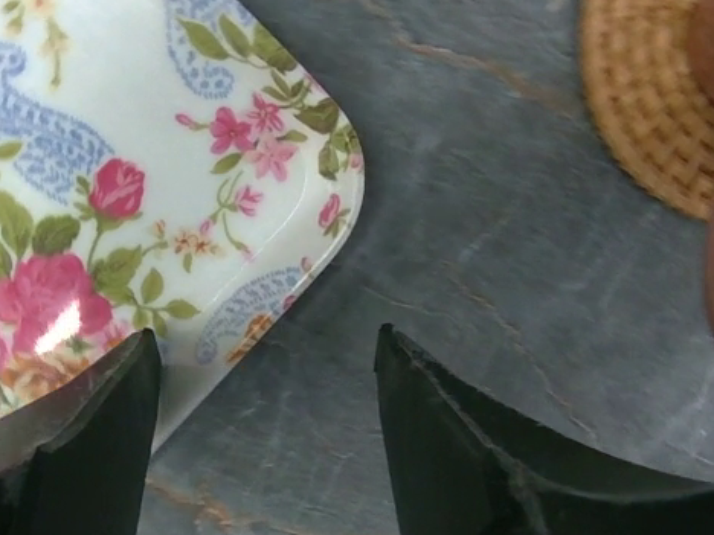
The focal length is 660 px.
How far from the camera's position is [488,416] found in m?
0.10

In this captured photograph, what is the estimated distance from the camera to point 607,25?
6.08 inches

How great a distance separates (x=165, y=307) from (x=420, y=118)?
0.07 meters

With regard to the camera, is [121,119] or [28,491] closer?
[28,491]

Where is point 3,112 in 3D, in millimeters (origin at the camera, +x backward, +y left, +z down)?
(-131, 75, -33)

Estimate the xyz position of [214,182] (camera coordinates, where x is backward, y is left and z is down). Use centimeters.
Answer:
(-14.4, 3.2, -1.9)

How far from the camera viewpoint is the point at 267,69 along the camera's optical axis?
14.2cm

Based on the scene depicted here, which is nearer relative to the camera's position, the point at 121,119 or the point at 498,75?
the point at 121,119

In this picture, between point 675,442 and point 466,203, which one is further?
point 675,442

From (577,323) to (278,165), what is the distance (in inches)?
3.45

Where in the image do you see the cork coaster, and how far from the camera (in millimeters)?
[644,86], 159 millimeters

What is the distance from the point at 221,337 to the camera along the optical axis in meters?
0.15

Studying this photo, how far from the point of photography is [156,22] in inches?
5.25

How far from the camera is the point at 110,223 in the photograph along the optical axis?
0.14 metres

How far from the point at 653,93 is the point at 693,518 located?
137 millimetres

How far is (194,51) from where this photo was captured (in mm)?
137

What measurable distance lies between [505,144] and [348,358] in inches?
2.52

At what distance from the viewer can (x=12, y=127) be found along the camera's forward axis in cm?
13.2
